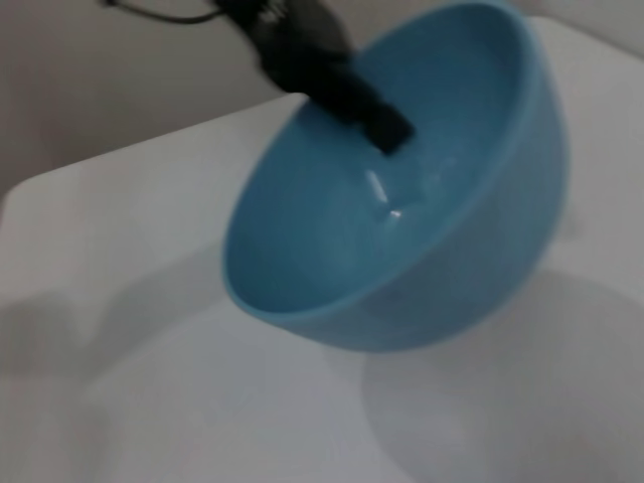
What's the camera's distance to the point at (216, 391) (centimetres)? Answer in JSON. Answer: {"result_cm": 39.1}
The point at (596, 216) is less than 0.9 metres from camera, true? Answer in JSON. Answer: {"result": true}
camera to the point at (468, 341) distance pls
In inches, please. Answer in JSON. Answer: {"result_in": 14.7}
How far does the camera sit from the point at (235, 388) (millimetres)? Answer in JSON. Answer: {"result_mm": 389}
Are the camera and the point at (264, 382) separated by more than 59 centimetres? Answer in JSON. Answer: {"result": false}
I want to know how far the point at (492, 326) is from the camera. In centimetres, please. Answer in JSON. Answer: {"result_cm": 37.5}
